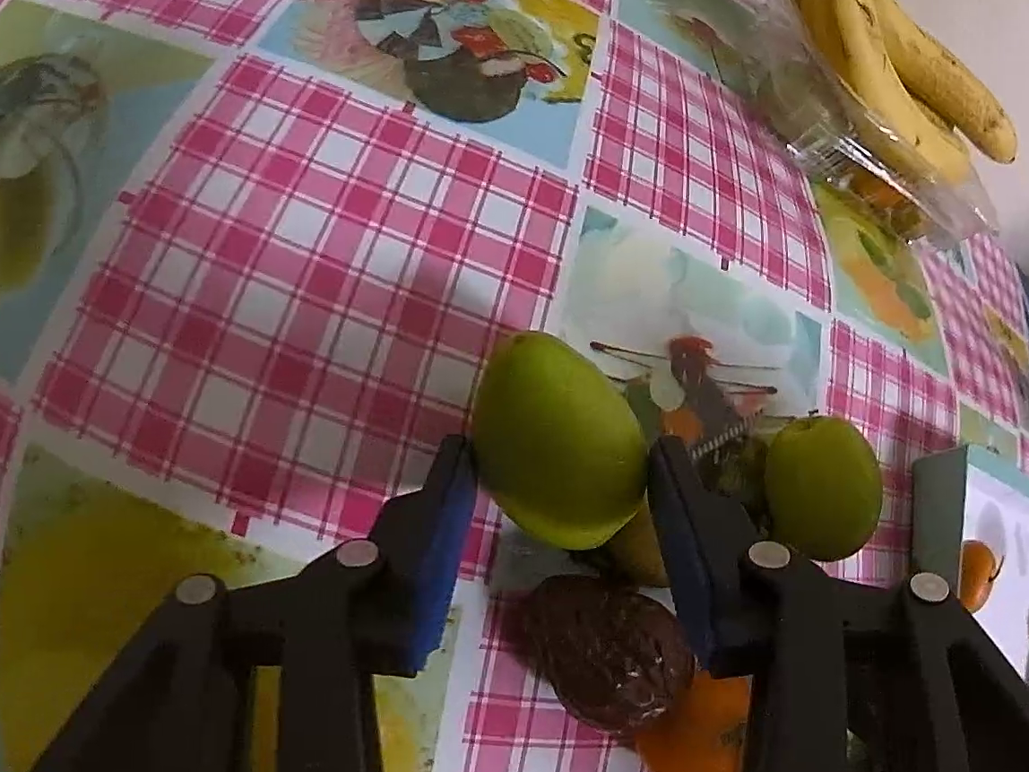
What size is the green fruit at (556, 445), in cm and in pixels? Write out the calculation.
Physical size ≈ 4.4 cm
Opposite edges: (485, 368), (627, 521)
Size in the image = sqrt((627 - 485)^2 + (521 - 368)^2) = 209 px
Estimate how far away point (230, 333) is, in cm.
11.7
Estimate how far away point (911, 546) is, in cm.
19.7
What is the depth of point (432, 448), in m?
0.130
